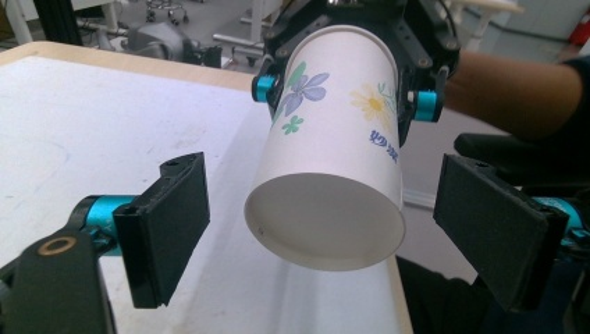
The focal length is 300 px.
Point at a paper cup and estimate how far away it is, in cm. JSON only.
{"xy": [322, 208], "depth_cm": 9.7}
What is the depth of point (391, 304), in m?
0.221
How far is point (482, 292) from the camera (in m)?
0.373
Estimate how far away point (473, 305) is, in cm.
34.9
